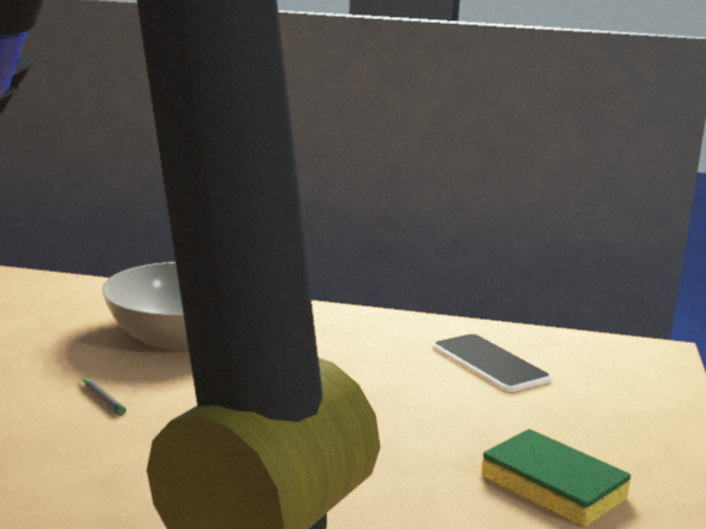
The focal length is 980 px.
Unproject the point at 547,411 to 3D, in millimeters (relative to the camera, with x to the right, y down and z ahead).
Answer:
(206, 156, 1034)

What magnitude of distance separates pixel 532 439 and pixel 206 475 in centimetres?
47.0

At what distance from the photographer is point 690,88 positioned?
4.535 ft

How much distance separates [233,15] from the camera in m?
0.482

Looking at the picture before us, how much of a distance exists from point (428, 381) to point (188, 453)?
0.589 meters

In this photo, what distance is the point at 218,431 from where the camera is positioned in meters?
0.513

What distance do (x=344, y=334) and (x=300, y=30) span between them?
1.674 ft

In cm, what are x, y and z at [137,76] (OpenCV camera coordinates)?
(-33.7, -29.5, 153.5)

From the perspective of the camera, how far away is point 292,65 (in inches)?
58.37

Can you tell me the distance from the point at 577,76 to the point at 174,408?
2.529 feet

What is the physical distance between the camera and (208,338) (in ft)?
1.709

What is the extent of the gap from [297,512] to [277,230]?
149mm

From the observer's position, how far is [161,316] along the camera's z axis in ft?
3.528

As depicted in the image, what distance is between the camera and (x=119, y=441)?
0.934 metres

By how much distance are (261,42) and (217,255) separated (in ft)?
0.362

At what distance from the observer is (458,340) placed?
118.6 centimetres

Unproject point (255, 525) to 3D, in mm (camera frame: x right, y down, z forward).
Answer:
(-51, 138, 516)

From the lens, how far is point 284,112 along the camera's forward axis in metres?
0.514
